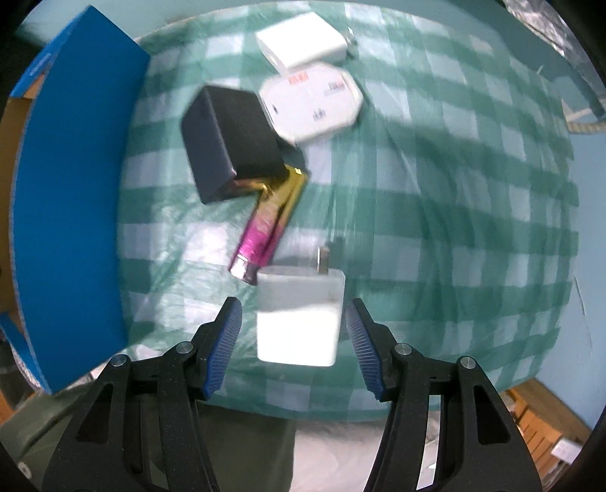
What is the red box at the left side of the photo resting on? The box is blue, not red.
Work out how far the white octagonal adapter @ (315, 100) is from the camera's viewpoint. 12.4 centimetres
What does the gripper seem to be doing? It seems to be lining up to pick up the white block-shaped item between its fingers.
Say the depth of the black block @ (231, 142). 10.3 centimetres
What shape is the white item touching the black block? Roughly octagonal
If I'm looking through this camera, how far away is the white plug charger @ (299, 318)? 12.8 centimetres
